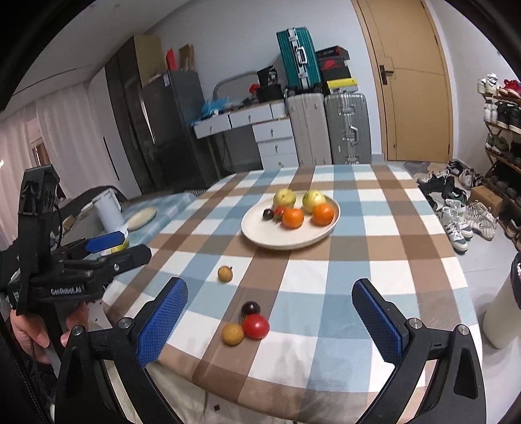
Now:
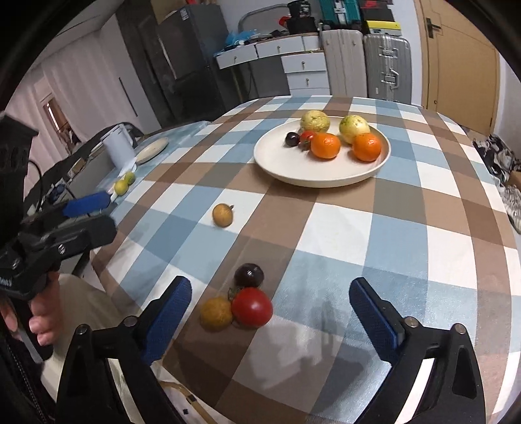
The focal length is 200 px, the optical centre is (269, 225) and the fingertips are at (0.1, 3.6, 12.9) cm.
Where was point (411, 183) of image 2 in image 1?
[358, 234]
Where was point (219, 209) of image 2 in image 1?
[223, 270]
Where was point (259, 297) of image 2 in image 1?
[259, 319]
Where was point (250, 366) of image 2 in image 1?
[260, 364]
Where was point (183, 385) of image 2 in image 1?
[209, 391]
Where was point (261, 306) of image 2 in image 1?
[261, 325]
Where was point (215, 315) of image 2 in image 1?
[232, 335]
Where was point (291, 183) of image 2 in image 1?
[271, 248]
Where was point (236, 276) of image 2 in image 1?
[242, 309]
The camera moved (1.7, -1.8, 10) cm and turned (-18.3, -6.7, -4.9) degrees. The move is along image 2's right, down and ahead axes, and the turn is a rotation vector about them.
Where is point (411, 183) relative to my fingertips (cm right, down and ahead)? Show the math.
Match in image 1: (358, 234)
Lens distortion: too large to triangulate
Estimated depth ≈ 20.8 cm
Right of the camera ≈ 18.3 cm
Down from the camera ≈ -5.5 cm
Offset = (right, down, depth) - fingertips = (18.3, -5.5, 20.8) - (0.1, 3.6, 12.9) = (18.2, -9.1, 7.9) cm
Is that point where the fingertips would close? no
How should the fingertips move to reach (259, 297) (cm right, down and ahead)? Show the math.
Match in image 1: (259, 319)
Lens distortion: too large to triangulate
Estimated depth ≈ 13.7 cm
Right of the camera ≈ -0.8 cm
Down from the camera ≈ 5.1 cm
Offset = (right, down, depth) - fingertips = (-0.8, 5.1, 13.7) - (0.1, 3.6, 12.9) = (-0.9, 1.5, 0.8) cm
Is that point where the fingertips would close? maybe
